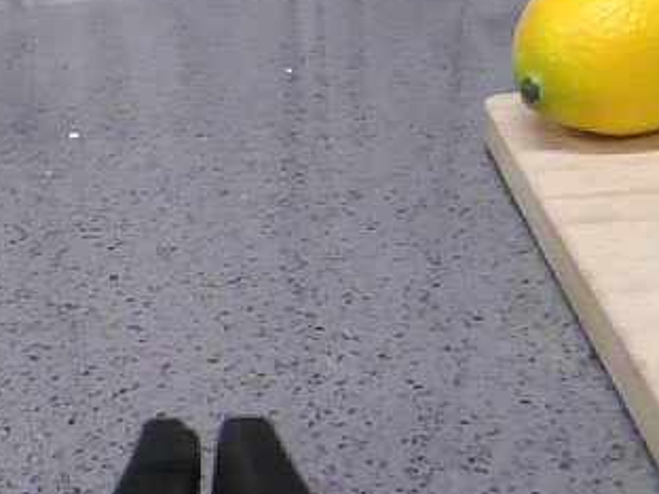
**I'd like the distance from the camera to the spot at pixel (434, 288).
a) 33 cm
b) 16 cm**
a

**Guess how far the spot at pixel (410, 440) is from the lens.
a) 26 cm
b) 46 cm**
a

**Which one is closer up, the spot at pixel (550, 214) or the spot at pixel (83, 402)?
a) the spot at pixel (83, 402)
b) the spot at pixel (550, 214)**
a

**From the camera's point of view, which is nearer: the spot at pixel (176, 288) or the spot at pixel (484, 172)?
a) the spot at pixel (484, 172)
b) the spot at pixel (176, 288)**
b

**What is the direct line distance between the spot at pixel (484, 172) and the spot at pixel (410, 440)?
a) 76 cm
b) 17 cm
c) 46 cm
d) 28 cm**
b

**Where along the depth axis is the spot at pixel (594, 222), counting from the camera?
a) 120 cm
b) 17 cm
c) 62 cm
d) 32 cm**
d

